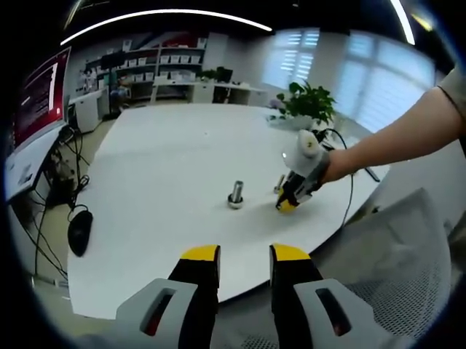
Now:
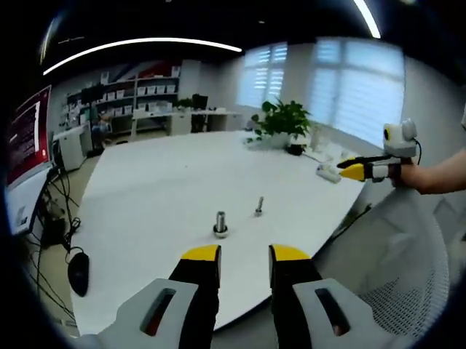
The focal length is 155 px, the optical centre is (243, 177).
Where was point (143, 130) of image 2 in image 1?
[164, 97]
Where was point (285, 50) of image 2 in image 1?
[316, 36]
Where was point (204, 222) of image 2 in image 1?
[220, 190]
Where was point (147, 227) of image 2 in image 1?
[159, 191]
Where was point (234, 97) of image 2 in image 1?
[260, 75]
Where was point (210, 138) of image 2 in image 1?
[231, 111]
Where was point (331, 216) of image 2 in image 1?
[344, 207]
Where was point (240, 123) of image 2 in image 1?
[263, 101]
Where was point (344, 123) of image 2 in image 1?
[367, 120]
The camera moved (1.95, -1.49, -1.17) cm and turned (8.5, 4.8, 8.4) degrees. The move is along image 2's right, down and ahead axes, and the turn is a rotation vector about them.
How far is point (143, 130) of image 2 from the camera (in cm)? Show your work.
Same point in image 1: (164, 97)
Lens distortion: too large to triangulate
Depth ≈ 438.4 cm
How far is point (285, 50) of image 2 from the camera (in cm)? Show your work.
Same point in image 1: (316, 36)
Lens distortion: too large to triangulate
Depth ≈ 262.2 cm
